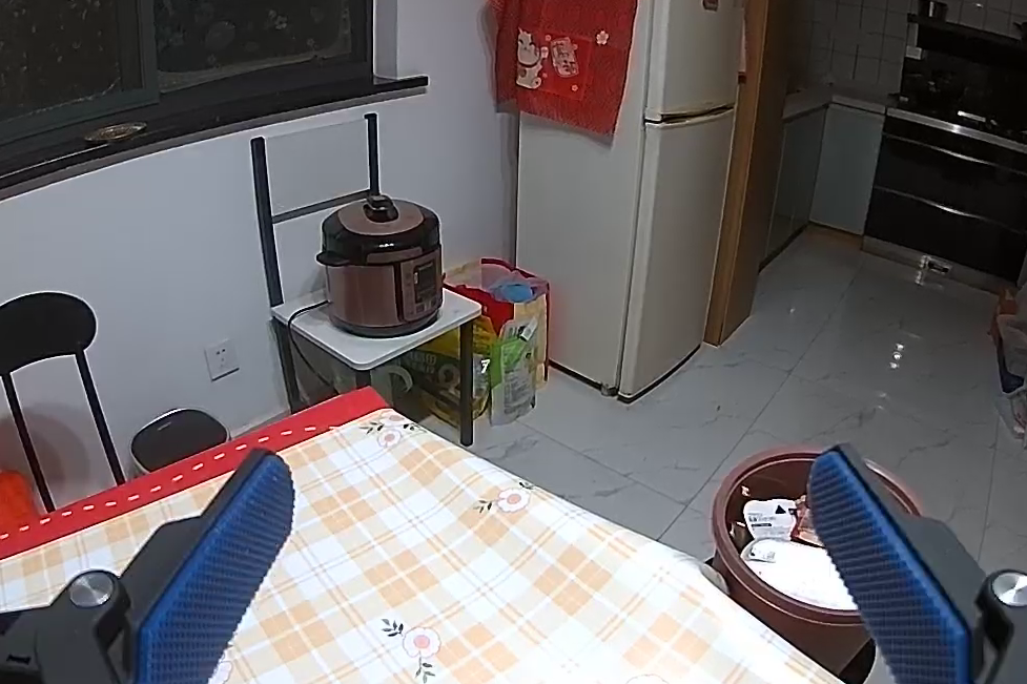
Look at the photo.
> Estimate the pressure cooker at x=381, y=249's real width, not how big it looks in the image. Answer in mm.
258
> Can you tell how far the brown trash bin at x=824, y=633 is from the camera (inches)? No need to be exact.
20
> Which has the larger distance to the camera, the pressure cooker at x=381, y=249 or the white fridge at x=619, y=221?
white fridge
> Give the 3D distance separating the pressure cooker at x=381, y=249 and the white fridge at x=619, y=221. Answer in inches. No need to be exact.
27
